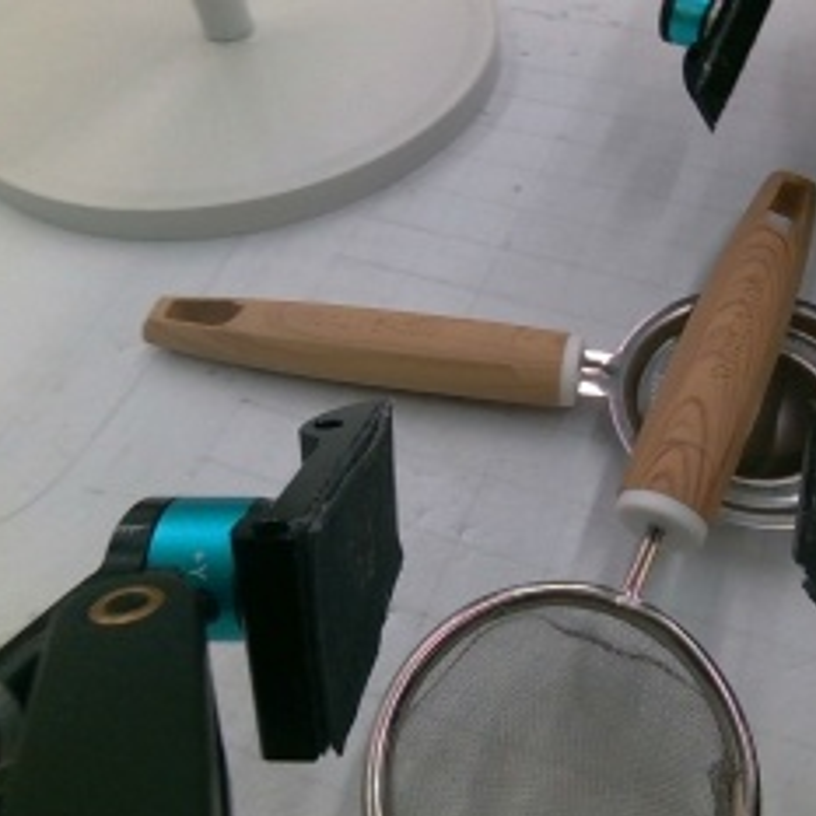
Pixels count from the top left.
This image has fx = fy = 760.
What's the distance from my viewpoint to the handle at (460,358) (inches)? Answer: ~7.6 in
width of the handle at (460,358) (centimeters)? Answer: ~1.9 cm
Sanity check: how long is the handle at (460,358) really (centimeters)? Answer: ~12.0 cm
